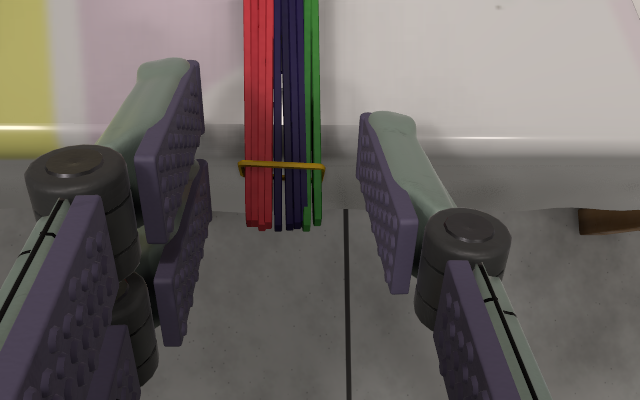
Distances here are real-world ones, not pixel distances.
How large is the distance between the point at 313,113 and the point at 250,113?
0.017 meters

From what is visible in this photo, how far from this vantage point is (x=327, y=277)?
894 mm

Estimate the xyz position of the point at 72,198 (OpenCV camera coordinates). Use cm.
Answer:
(-3.6, 0.0, 8.5)

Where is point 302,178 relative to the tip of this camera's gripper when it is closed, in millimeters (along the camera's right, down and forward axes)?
(4, -1, 18)

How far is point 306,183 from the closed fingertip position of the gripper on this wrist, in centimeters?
1.9

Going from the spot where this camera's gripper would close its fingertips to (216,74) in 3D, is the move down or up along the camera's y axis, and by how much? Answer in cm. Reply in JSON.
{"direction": "up", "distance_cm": 3.1}

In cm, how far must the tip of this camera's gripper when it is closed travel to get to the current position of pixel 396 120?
3.1

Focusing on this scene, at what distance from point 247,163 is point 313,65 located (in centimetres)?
3.2

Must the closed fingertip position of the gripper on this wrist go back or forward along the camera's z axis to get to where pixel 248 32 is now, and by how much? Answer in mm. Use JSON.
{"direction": "forward", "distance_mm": 23}

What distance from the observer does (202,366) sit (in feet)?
2.837

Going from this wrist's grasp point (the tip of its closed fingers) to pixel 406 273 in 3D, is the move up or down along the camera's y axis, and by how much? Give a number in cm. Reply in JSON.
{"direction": "down", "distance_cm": 1.8}

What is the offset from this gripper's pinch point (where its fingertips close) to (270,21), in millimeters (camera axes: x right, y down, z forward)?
(-5, -43, 23)

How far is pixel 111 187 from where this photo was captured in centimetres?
8.8

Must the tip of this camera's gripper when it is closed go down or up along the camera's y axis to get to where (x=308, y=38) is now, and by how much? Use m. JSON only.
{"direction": "up", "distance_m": 0.039}

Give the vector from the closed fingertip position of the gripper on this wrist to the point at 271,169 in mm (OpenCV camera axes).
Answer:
(-4, -3, 18)

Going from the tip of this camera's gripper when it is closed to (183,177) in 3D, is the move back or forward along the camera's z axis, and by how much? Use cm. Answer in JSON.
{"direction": "back", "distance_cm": 1.8}

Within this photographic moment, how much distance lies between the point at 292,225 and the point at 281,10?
0.058 meters

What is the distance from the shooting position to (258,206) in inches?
5.90

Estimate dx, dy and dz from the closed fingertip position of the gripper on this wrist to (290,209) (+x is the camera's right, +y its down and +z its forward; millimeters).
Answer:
(1, 7, 17)

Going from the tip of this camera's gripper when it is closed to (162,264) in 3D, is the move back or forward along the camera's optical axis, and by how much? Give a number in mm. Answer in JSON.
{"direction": "back", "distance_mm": 20}
